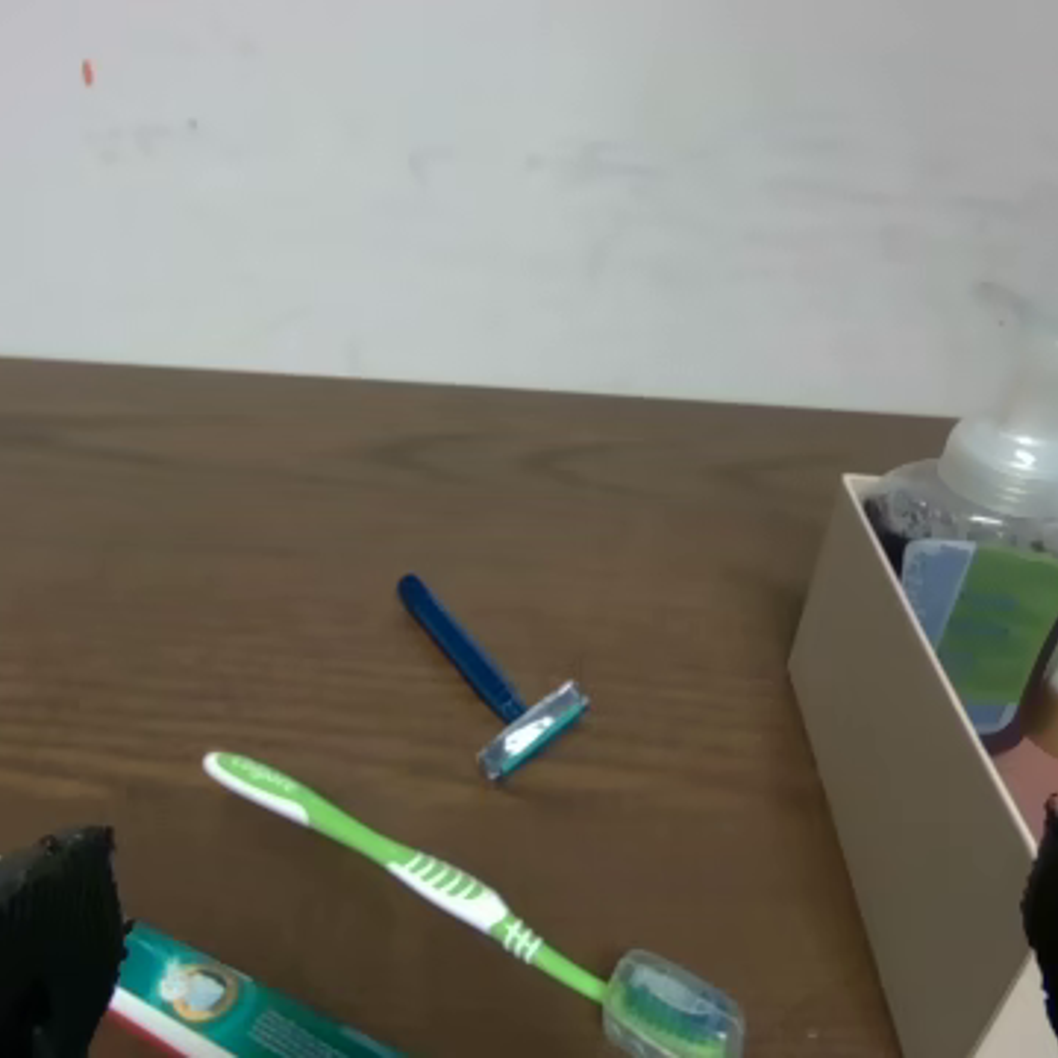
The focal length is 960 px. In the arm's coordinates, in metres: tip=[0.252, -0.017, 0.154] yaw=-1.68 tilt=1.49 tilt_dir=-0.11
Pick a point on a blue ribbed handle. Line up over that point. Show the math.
Blue ribbed handle: pixel (454, 642)
Going straight down, the gripper lands: below the image
Error right in the image ≈ -0.023 m
Error up in the image ≈ 0.236 m
Image right, in the arm's axes = (cos(yaw), sin(yaw)) = (cos(-1.68), sin(-1.68)) = (-0.109, -0.994)
Image up, in the arm's axes = (-sin(yaw), cos(yaw)) = (0.994, -0.109)
Move = error right × image right + error up × image up = -0.023 × (-0.109, -0.994) + 0.236 × (0.994, -0.109) = (0.237, -0.003) m
Goal = tip + move = (0.252, -0.017) + (0.237, -0.003) = (0.489, -0.020) m
Distance to move = √(0.237² + (-0.003)²) = 0.237 m
Lined up before moving (within 0.02 m)? 0.237 ≥ 0.02, so no
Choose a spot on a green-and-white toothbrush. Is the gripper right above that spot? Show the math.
Green-and-white toothbrush: pixel (671, 1015)
Going straight down, the gripper lands: below the image
Error right in the image ≈ 0.048 m
Error up in the image ≈ 0.079 m
Image right, in the arm's axes = (cos(yaw), sin(yaw)) = (cos(-1.68), sin(-1.68)) = (-0.109, -0.994)
Image up, in the arm's axes = (-sin(yaw), cos(yaw)) = (0.994, -0.109)
Move = error right × image right + error up × image up = 0.048 × (-0.109, -0.994) + 0.079 × (0.994, -0.109) = (0.073, -0.056) m
Goal = tip + move = (0.252, -0.017) + (0.073, -0.056) = (0.325, -0.073) m
Distance to move = √(0.073² + (-0.056)²) = 0.092 m
Lined up (within 0.02 m)? 0.092 ≥ 0.02, so no
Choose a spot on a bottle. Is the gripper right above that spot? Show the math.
Bottle: pixel (997, 545)
Going straight down, the gripper lands: below the image
Error right in the image ≈ 0.149 m
Error up in the image ≈ 0.196 m
Image right, in the arm's axes = (cos(yaw), sin(yaw)) = (cos(-1.68), sin(-1.68)) = (-0.109, -0.994)
Image up, in the arm's axes = (-sin(yaw), cos(yaw)) = (0.994, -0.109)
Move = error right × image right + error up × image up = 0.149 × (-0.109, -0.994) + 0.196 × (0.994, -0.109) = (0.179, -0.169) m
Goal = tip + move = (0.252, -0.017) + (0.179, -0.169) = (0.431, -0.186) m
Distance to move = √(0.179² + (-0.169)²) = 0.246 m
Lined up (within 0.02 m)? 0.246 ≥ 0.02, so no
